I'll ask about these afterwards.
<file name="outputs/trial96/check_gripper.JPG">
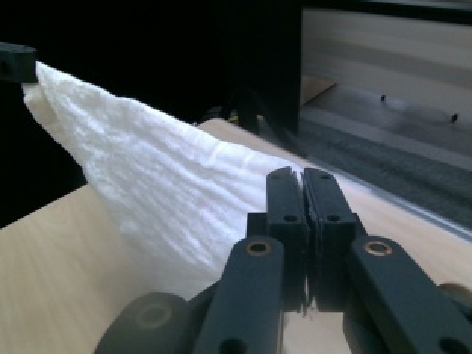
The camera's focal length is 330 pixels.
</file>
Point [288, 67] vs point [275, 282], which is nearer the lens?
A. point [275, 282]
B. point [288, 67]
A
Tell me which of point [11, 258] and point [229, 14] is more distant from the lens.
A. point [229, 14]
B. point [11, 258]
A
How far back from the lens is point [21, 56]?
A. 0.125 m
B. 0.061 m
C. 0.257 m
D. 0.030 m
C
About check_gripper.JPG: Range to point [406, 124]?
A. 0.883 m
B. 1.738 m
B
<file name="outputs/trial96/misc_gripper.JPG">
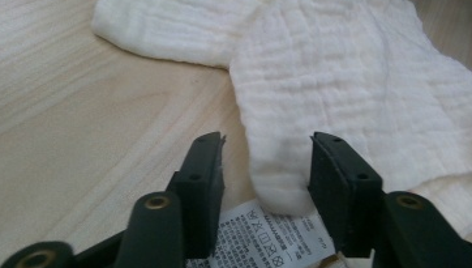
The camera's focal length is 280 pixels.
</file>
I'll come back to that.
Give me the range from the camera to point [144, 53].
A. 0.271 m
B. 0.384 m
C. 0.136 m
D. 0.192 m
C
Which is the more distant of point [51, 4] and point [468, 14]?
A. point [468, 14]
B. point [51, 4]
A
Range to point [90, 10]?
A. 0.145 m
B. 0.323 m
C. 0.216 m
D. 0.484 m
A
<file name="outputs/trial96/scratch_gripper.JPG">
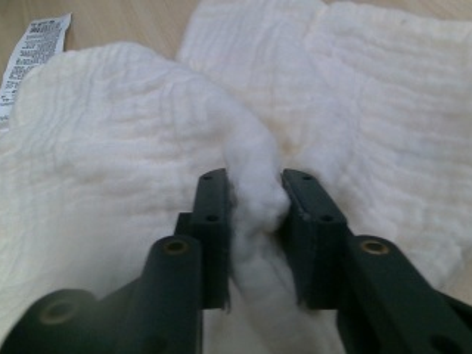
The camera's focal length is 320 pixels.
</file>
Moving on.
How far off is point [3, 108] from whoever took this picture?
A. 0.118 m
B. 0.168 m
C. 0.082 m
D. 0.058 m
B
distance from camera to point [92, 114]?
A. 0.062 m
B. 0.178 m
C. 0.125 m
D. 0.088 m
C
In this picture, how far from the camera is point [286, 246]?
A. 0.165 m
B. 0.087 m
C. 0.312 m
B
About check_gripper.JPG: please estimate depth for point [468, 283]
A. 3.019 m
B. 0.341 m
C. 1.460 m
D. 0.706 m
B
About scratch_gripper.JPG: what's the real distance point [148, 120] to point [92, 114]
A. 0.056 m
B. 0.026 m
B
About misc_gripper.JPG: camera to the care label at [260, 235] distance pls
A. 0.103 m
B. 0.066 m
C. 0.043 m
A
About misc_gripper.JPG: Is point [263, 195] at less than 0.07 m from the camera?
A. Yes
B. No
B
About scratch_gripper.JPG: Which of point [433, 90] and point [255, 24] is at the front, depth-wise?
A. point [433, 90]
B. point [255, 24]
A
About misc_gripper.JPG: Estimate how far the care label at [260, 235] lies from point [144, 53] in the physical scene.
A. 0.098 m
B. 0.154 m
A
